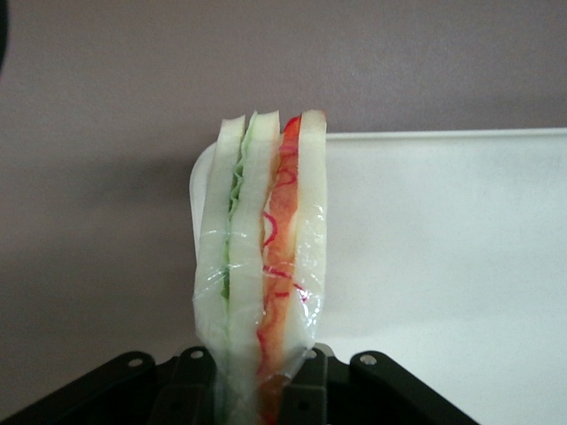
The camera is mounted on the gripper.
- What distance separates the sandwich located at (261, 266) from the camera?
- It's roughly 0.119 m from the lens.
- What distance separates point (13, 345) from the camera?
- It's roughly 0.264 m from the lens.
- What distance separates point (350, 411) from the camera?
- It's roughly 0.105 m from the lens.
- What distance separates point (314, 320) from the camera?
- It's roughly 0.119 m from the lens.
